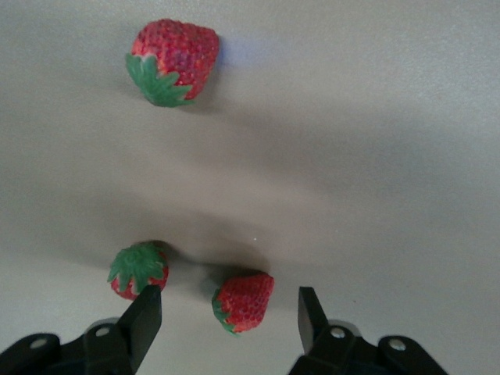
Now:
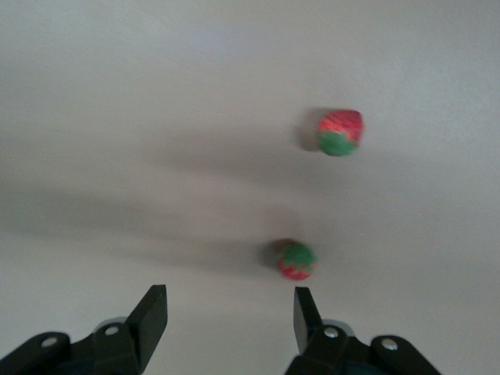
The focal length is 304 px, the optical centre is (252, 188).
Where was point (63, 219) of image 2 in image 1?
out of view
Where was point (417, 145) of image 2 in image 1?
[334, 104]
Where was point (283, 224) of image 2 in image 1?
[124, 218]
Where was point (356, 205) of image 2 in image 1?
[237, 197]
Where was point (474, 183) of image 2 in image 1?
[442, 177]
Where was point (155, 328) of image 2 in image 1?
on the gripper
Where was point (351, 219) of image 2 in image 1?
[231, 218]
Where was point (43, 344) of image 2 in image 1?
on the gripper
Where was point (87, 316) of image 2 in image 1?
out of view
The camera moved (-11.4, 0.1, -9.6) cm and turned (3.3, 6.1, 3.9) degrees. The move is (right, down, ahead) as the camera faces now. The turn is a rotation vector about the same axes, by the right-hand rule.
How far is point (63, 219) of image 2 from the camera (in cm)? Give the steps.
Match in image 1: out of view, so can't triangulate
Depth by eye: about 23.0 cm
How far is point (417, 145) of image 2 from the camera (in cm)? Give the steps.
Match in image 1: (334, 104)
Lens distortion: small
Without the rotation = (334, 104) rotated by (-3.3, -6.1, -3.9) degrees = (294, 120)
Shift in x = 294 - 417 = -123 px
Pixels from centre = 294 - 252 = 42 px
Depth = (focal length * move right - pixels from centre * move ahead) / shift = (304 * (-11.4) - 42 * (-9.6)) / (-123) = (-3465.6 - (-403.2)) / (-123) = -3062.4 / (-123) = 24.9 cm
